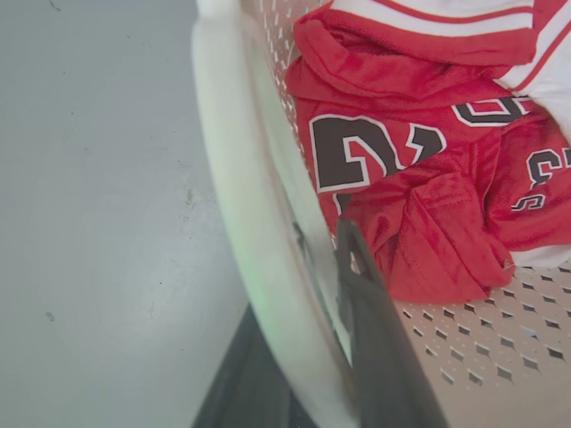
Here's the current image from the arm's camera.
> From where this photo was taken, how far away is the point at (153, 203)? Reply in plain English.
The point at (153, 203) sits 47.7 cm from the camera.
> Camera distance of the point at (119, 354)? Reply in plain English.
In this image, the depth of the point at (119, 354) is roughly 51.2 cm.
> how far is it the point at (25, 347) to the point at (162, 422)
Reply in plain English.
Taking depth into account, the point at (25, 347) and the point at (162, 422) are 21.5 cm apart.
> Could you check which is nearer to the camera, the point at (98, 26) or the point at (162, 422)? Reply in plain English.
From the camera's viewpoint, the closer of the point at (98, 26) and the point at (162, 422) is the point at (98, 26).
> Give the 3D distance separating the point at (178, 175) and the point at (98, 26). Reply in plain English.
As the crow flies, the point at (178, 175) to the point at (98, 26) is 20.4 cm.
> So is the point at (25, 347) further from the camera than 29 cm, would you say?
Yep.
